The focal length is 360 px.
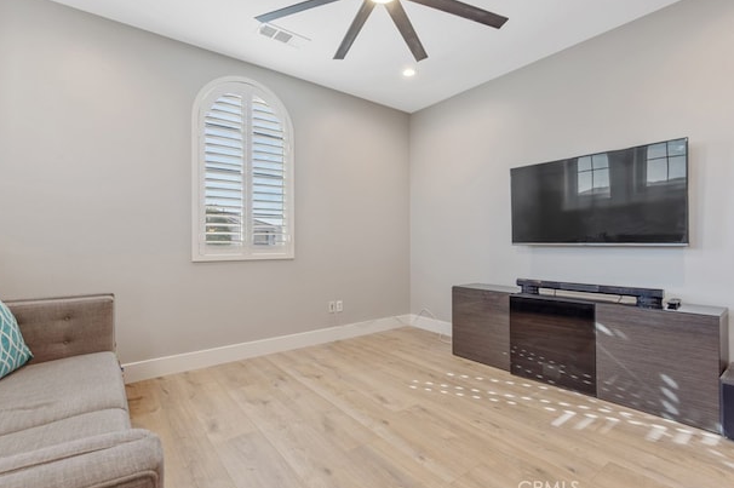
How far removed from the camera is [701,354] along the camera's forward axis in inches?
81.1

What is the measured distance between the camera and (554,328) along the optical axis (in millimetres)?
2748

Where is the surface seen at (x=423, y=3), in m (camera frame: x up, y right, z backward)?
(1.40, 0.33, -2.05)

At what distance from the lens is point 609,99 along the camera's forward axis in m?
2.84

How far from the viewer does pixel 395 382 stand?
2.81 m

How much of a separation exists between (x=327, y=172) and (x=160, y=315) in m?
2.11

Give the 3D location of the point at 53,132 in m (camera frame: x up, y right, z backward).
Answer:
(0.80, -2.24, -2.58)

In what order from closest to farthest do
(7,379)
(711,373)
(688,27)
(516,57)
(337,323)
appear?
(7,379)
(711,373)
(688,27)
(516,57)
(337,323)

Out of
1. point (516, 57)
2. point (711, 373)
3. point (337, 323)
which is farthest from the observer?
point (337, 323)

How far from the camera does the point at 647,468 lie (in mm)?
1722

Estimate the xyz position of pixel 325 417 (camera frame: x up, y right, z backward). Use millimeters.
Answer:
(-1090, -261, -2257)

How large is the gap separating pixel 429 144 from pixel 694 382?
3.31 m

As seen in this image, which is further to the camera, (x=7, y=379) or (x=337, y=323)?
(x=337, y=323)

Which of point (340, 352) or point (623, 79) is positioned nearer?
point (623, 79)

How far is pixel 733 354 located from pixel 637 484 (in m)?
1.38

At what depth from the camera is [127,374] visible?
282cm

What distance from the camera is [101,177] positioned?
2741 millimetres

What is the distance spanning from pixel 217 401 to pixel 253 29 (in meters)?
2.82

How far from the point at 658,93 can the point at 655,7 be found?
2.01ft

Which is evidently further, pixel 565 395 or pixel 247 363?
pixel 247 363

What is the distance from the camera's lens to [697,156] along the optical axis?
7.91 ft

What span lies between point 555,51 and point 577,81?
36cm

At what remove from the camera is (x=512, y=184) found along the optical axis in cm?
338
